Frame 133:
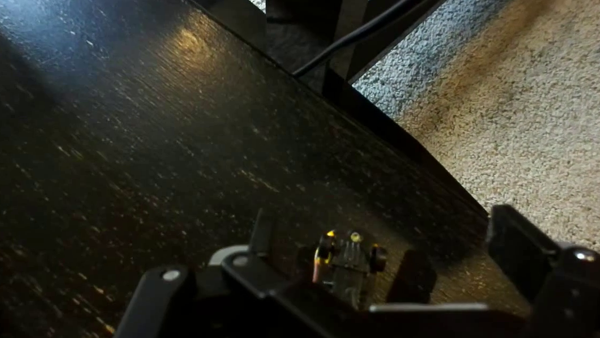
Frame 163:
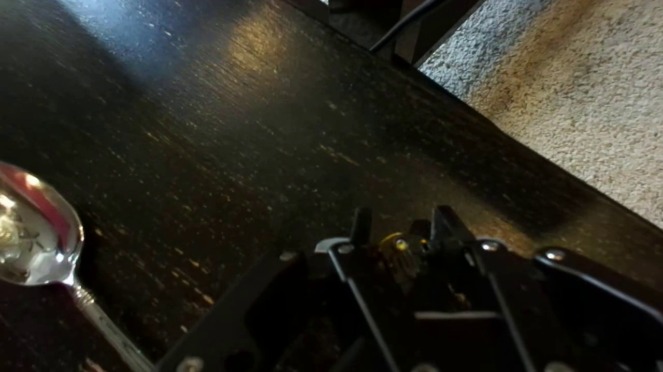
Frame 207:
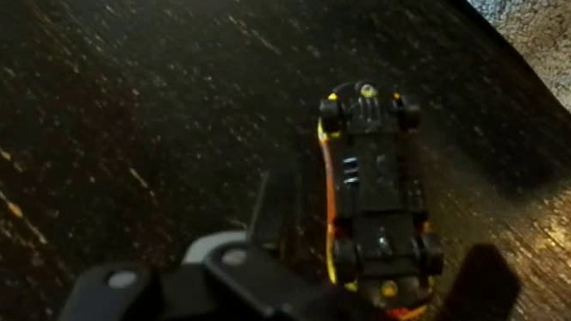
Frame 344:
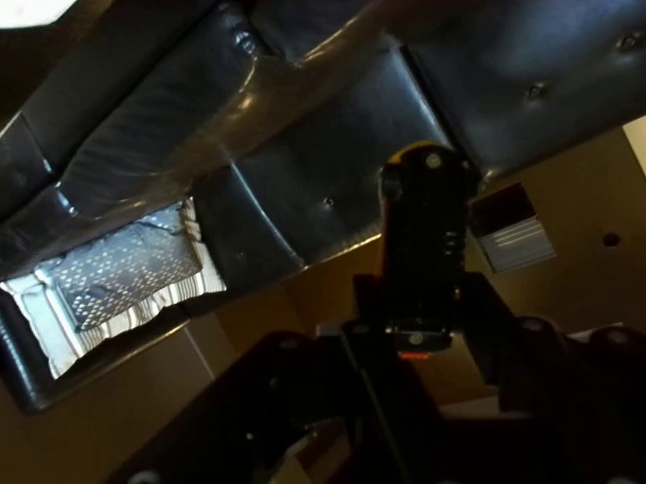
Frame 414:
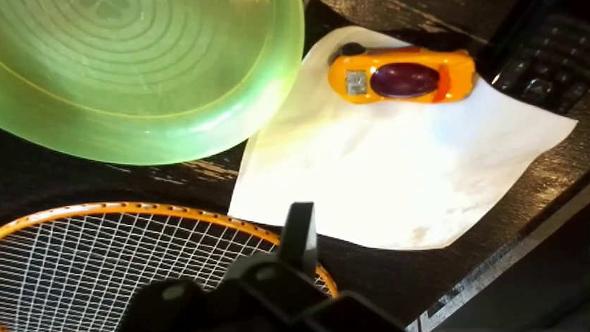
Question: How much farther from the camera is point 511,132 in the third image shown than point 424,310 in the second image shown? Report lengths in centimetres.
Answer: 5.2 centimetres.

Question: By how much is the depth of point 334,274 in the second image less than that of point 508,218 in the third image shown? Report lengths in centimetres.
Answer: 7.8 centimetres.

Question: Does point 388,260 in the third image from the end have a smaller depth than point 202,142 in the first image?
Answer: Yes.

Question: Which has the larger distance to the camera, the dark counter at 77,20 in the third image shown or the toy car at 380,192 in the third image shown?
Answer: The dark counter.

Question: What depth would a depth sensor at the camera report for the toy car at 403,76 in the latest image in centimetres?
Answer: 25.6 centimetres.

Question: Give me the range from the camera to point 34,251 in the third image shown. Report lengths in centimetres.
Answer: 19.3 centimetres.

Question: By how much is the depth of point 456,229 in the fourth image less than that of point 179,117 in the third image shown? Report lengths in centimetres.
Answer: 3.3 centimetres.

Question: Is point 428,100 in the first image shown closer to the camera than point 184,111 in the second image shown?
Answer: No.

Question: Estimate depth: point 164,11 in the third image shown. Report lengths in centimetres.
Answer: 21.8 centimetres.

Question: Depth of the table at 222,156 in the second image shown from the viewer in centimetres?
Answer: 19.2 centimetres.

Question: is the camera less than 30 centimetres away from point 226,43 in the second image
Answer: Yes.

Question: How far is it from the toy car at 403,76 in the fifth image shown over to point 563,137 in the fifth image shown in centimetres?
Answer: 9.5 centimetres.

